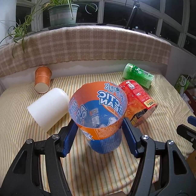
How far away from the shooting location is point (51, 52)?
28.5cm

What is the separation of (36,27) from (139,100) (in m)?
1.134

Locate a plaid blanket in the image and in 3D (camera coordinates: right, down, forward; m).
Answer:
(84, 48), at (-0.051, -0.182, 0.305)

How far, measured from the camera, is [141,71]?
31.2cm

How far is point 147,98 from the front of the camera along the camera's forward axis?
0.182 meters

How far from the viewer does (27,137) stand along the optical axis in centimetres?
17.5

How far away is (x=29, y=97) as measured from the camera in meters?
0.271

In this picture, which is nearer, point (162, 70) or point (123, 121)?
point (123, 121)

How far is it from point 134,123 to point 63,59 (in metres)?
0.323

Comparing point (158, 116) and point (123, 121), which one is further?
point (158, 116)

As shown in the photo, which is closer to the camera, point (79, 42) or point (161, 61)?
point (79, 42)

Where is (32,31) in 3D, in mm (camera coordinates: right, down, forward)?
(-698, -695, 608)

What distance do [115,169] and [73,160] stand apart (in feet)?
0.292

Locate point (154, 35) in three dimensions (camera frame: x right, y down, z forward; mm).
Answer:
(349, -381, 396)

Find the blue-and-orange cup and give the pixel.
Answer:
(99,114)

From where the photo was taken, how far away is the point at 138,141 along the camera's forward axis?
7.0cm

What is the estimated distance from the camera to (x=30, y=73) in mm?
317

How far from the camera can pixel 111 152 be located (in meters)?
0.176

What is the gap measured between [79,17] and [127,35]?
0.844m
